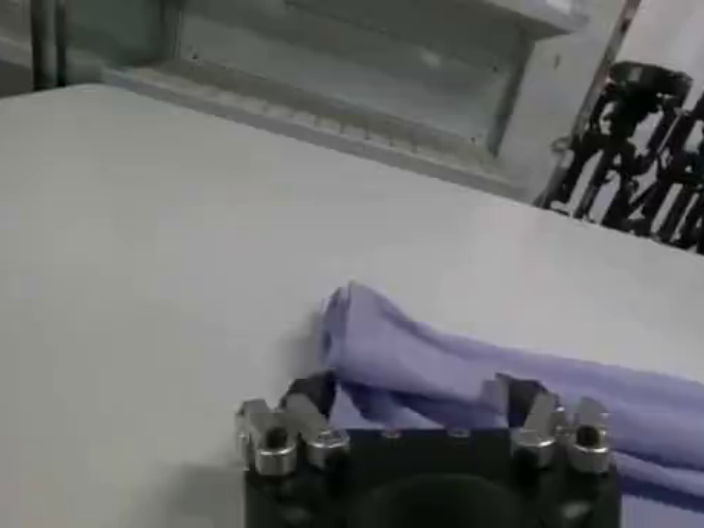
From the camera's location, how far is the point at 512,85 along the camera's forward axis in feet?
4.175

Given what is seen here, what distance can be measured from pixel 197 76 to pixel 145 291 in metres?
1.013

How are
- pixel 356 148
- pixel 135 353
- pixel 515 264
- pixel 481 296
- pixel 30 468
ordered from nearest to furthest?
pixel 30 468
pixel 135 353
pixel 481 296
pixel 515 264
pixel 356 148

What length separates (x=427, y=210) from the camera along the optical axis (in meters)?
0.518

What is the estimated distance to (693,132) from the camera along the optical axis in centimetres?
117.5

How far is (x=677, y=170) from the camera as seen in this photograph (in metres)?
1.106

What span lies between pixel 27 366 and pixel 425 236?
0.324 metres

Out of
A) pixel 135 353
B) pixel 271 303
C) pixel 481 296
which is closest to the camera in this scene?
pixel 135 353

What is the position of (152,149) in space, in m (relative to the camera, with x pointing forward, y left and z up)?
(0.462, 0.187, 0.107)

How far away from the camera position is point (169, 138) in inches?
19.89

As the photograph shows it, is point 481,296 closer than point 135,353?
No

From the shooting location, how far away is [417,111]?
1324mm

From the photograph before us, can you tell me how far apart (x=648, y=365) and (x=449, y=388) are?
0.653ft

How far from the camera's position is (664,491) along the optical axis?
0.210 meters

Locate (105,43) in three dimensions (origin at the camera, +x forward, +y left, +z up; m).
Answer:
(0.978, 0.487, 0.436)

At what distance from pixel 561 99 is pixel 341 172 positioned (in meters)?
0.660

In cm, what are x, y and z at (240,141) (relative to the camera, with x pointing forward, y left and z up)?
(56.2, 12.8, 14.2)

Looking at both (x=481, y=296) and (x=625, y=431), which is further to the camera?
(x=481, y=296)

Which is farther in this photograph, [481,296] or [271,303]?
[481,296]

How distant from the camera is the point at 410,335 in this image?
10.48 inches

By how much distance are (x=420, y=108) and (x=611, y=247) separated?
85.9cm

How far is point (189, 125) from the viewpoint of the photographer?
0.562m

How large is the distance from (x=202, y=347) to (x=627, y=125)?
1.206 m
